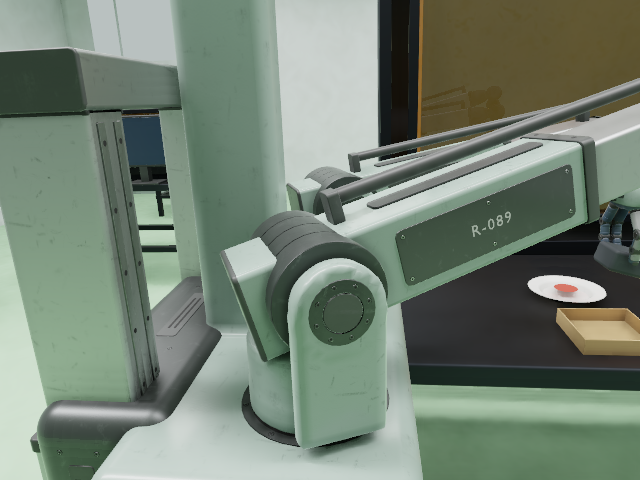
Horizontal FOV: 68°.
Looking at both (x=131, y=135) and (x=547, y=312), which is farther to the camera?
(x=131, y=135)

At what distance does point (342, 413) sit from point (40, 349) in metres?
0.30

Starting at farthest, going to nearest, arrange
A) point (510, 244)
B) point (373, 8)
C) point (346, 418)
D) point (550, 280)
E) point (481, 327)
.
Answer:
1. point (373, 8)
2. point (550, 280)
3. point (481, 327)
4. point (510, 244)
5. point (346, 418)

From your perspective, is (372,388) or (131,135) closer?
(372,388)

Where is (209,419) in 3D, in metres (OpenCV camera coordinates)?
(-0.106, 0.172, 0.451)

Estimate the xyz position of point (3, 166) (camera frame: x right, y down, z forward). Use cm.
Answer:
(-27.5, -6.4, 40.9)

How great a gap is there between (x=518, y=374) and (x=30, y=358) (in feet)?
8.28

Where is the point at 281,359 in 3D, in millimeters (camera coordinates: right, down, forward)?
(-33, 103, 406)

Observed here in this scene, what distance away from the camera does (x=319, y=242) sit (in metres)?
0.37

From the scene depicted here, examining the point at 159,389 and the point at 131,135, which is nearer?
the point at 159,389

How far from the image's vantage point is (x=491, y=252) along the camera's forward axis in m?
0.45

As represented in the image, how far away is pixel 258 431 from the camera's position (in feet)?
1.41

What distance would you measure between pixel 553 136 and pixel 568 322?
26.13 inches

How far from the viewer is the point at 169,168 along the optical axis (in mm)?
757

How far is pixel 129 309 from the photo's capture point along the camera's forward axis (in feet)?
1.48

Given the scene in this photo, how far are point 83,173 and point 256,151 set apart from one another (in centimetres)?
19.9

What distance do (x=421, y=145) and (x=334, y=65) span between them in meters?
6.09

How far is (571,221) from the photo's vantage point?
473mm

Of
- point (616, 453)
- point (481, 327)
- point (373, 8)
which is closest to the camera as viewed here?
point (481, 327)

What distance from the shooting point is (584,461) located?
5.426 feet

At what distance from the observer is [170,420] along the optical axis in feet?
1.48

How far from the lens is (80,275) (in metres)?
0.43

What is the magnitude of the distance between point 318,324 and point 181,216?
0.49 m
